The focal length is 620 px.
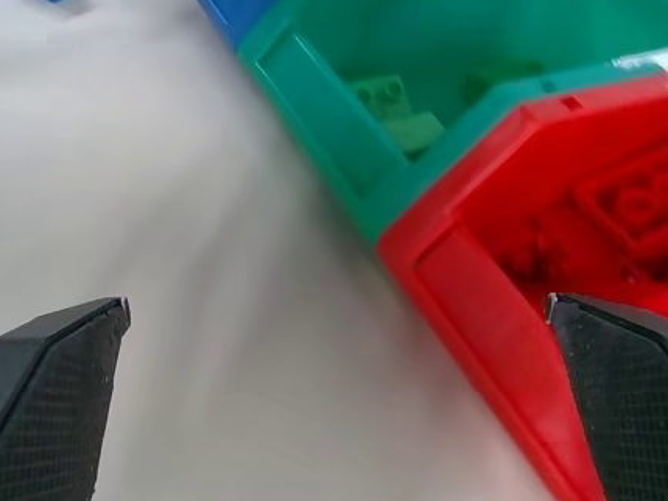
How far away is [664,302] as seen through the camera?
0.184 m

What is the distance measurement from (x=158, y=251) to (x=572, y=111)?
0.495ft

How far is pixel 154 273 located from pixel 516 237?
0.426 ft

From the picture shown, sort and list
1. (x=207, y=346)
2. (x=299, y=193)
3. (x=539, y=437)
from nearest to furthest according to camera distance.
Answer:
(x=539, y=437), (x=207, y=346), (x=299, y=193)

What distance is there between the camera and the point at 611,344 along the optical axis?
0.279 feet

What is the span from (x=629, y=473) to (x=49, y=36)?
0.311m

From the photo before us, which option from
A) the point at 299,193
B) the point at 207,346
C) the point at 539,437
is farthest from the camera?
the point at 299,193

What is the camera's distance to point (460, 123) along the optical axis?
196 mm

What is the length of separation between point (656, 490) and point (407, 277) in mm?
124

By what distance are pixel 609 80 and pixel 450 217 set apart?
0.076m

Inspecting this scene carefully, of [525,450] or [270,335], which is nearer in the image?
[525,450]

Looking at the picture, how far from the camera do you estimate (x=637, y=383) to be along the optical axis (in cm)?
7.8

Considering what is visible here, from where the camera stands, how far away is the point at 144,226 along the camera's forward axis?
23.8 centimetres

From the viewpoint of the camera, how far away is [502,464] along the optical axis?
0.195 m

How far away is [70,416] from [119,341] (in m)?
0.022

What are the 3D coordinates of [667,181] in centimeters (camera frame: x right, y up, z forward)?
(12.0, 2.5, 22.7)

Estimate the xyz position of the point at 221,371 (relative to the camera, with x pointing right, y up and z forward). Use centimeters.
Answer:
(-3.7, -4.0, 20.1)

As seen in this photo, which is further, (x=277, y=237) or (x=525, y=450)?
(x=277, y=237)

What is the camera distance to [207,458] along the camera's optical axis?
0.592 feet

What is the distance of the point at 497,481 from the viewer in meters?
0.191

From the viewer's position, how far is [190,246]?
0.235m

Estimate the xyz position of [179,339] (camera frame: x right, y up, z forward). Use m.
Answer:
(-0.052, -0.030, 0.207)

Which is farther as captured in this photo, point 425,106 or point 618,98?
point 425,106
